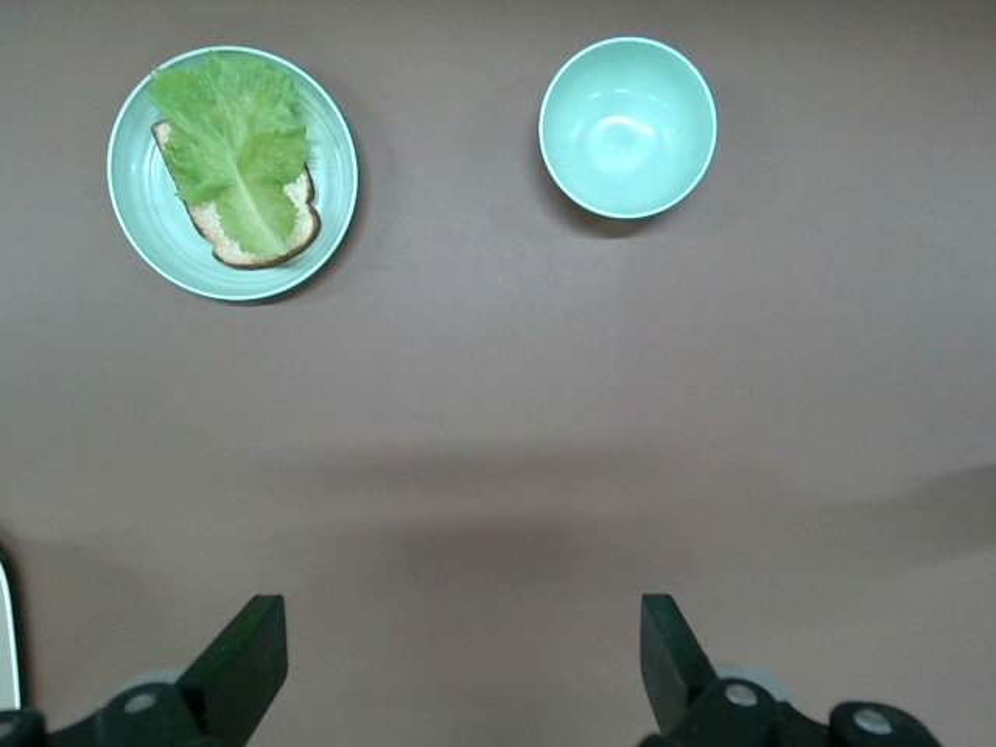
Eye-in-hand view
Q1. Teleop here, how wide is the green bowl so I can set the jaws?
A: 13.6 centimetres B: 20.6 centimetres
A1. A

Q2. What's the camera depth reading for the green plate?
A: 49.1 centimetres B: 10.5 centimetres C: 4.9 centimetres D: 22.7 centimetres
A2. A

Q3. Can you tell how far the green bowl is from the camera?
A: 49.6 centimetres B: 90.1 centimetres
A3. A

